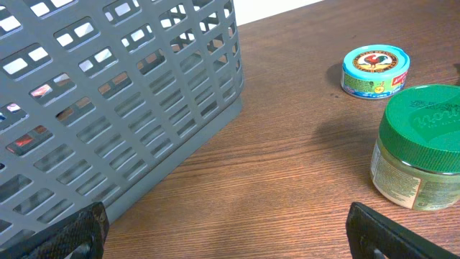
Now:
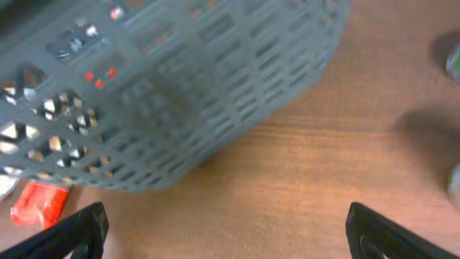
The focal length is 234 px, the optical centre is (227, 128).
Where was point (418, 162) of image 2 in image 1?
[340, 167]
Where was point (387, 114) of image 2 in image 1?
[303, 131]
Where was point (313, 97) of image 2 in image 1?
[234, 130]
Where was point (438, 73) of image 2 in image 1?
[337, 91]
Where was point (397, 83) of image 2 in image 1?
[306, 105]
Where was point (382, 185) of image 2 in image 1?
[311, 199]
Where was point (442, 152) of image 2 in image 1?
[358, 154]
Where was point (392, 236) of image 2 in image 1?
on the gripper
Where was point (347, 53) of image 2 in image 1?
[261, 90]
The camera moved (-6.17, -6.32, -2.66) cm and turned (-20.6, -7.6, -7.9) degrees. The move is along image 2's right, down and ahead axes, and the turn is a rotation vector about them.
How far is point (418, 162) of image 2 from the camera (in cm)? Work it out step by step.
Match in image 1: (340, 167)
Lens distortion: small
Corrected for the turn = (340, 167) rotated by (20.6, 7.6, 7.9) degrees = (379, 101)
Shift in y = 101 - 162 = -61 px
Pixels from centre = 101 - 128 = -27 px
Depth = (focal length * move down - pixels from centre * move ahead) / shift = (234 * (-6.32) - (-27) * (-2.66)) / (-61) = (-1478.88 - 71.82) / (-61) = -1550.7 / (-61) = 25.4 cm
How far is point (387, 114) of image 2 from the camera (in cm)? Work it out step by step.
Match in image 1: (303, 131)
Lens distortion: small
Corrected for the turn = (303, 131) rotated by (20.6, 7.6, 7.9) degrees = (350, 56)
Shift in y = 56 - 114 = -58 px
Pixels from centre = 56 - 128 = -72 px
Depth = (focal length * move down - pixels from centre * move ahead) / shift = (234 * (-6.32) - (-72) * (-2.66)) / (-58) = (-1478.88 - 191.52) / (-58) = -1670.4 / (-58) = 28.8 cm
